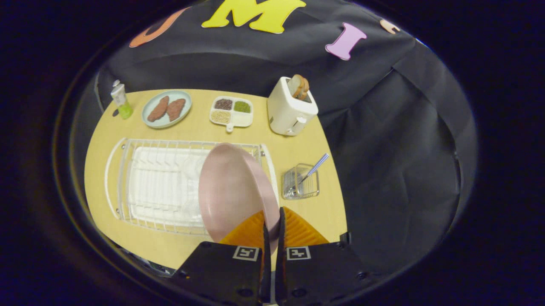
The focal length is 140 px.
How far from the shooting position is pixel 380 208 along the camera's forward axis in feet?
2.046

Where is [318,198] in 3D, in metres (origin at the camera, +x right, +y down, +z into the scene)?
(0.152, 0.174, 0.462)

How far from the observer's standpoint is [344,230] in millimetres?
416

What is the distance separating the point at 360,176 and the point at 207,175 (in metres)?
0.902

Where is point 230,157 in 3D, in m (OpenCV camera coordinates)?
(-0.070, 0.001, 0.202)

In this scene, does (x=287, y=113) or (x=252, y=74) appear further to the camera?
(x=252, y=74)

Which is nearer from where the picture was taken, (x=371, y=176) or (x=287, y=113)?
(x=287, y=113)

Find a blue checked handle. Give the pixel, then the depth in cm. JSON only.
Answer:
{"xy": [315, 167], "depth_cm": 36.7}

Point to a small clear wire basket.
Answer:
[300, 182]

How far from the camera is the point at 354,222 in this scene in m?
0.775

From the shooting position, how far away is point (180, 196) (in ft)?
0.940

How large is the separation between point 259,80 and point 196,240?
76.3 cm

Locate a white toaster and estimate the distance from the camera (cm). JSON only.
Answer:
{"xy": [291, 108], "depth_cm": 40.8}

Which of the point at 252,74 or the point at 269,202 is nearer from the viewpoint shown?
the point at 269,202

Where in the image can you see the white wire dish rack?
(162, 187)

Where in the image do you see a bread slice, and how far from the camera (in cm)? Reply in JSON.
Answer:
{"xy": [300, 86], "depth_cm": 40.7}

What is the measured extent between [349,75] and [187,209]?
3.276ft

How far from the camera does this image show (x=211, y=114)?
1.455ft

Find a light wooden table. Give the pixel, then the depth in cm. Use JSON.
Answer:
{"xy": [297, 144], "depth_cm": 55.3}

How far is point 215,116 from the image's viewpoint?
446mm

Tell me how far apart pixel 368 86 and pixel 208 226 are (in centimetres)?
108.6

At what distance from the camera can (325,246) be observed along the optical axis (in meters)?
0.063

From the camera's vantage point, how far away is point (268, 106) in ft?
1.759
